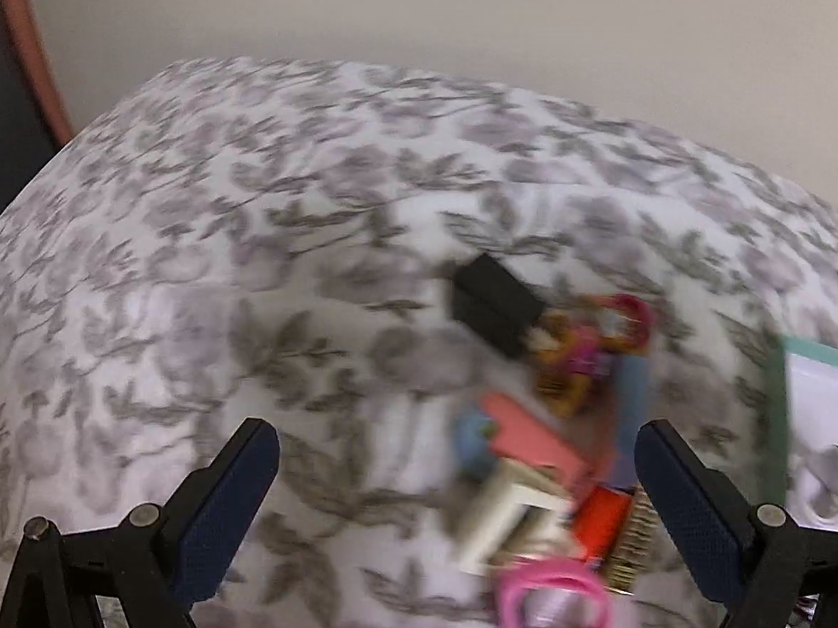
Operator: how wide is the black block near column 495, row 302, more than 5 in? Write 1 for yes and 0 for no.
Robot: 0
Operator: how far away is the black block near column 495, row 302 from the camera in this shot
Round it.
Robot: 9 in
